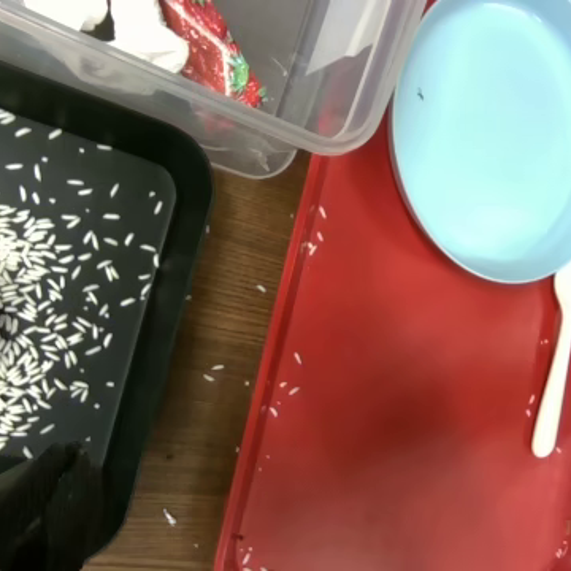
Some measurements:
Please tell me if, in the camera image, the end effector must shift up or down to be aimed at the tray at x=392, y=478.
Down.

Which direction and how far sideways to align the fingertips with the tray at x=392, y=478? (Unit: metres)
0.030 m to the right.

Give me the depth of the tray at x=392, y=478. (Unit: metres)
0.319 m.

